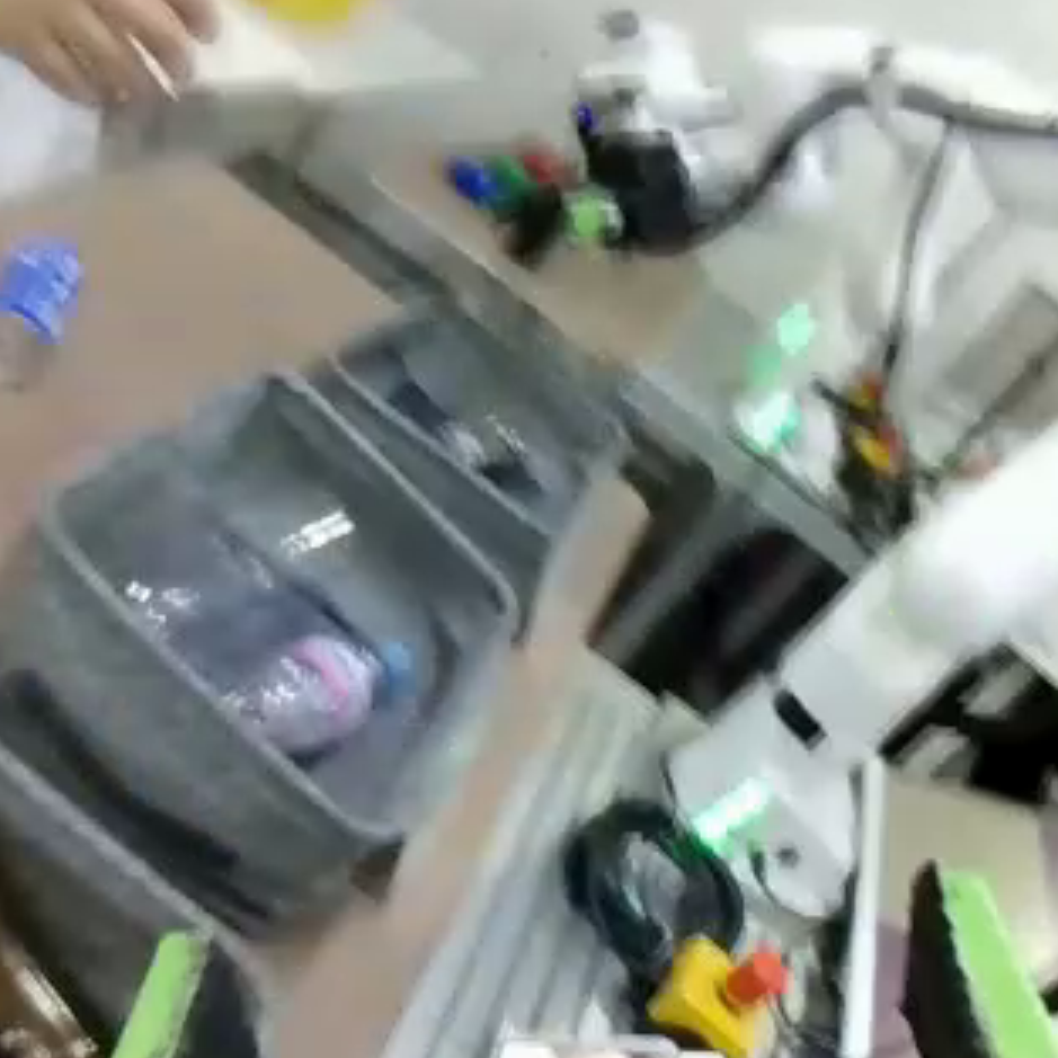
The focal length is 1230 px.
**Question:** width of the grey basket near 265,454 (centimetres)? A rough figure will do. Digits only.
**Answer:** 23

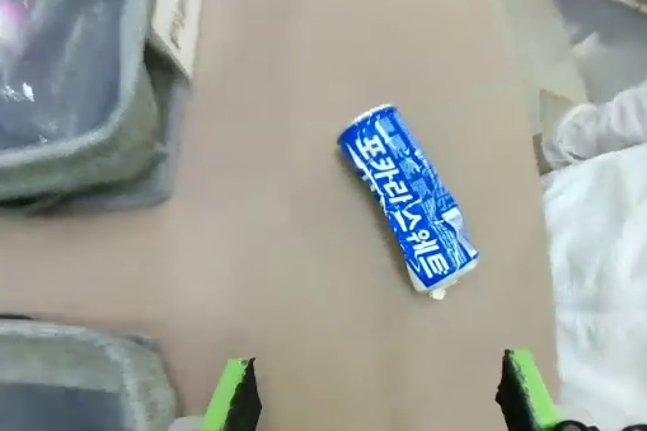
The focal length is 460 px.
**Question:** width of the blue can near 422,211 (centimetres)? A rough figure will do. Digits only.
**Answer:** 4

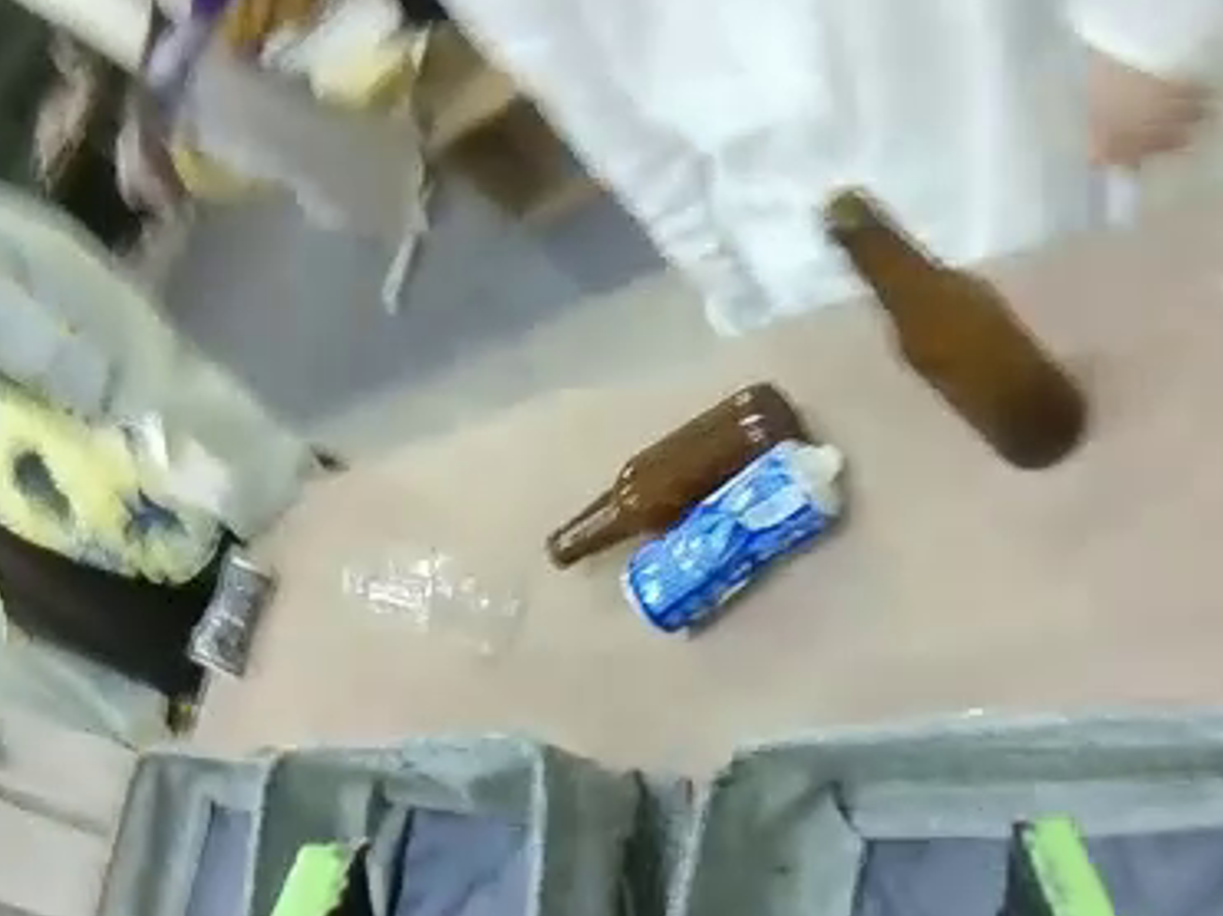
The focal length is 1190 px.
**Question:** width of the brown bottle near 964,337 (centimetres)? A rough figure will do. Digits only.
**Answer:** 5

